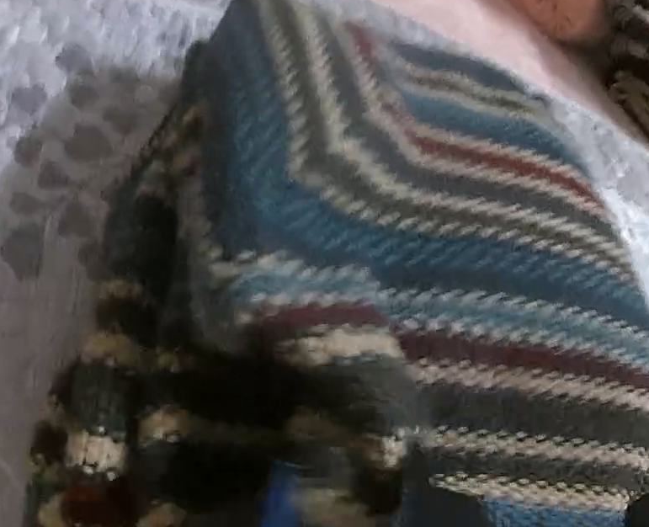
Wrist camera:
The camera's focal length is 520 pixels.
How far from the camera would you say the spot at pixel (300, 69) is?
~18.1 centimetres.

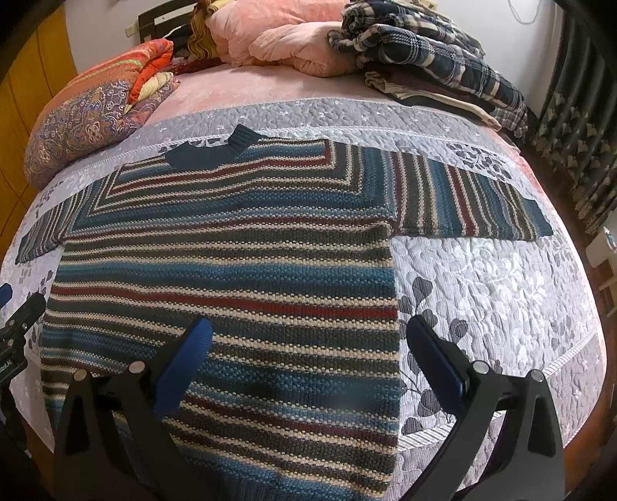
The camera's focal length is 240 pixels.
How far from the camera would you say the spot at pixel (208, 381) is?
~17.7 centimetres.

